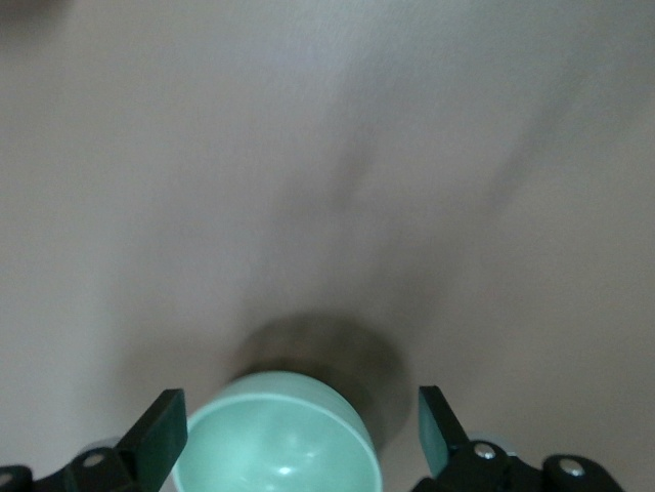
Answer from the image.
To get my fingers lined up with the green bowl seen at (278, 431), which way and how far do I move sideways?
left 25 mm
Along the line the hand is pointing, how far ahead of the fingertips does the green bowl seen at (278, 431) lie?
108 mm
How far above or below the gripper's pointing line is the green bowl seen at (278, 431) in the wrist camera image?
down 84 mm
